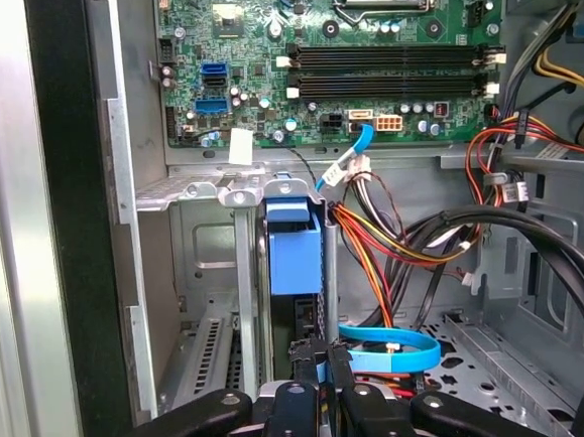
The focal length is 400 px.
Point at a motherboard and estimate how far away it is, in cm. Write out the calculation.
Pixel: (302, 53)
Opposite edges: (158, 55), (504, 55)
Size in the image = 504 − 158 = 346 px
Real size ≈ 24.2 cm
Depth = focal length × real size ÷ size in the image = 400 × 24.2 ÷ 346 = 28.0 cm
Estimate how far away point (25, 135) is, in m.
0.134
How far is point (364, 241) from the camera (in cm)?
25.8
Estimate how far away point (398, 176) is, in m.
0.317
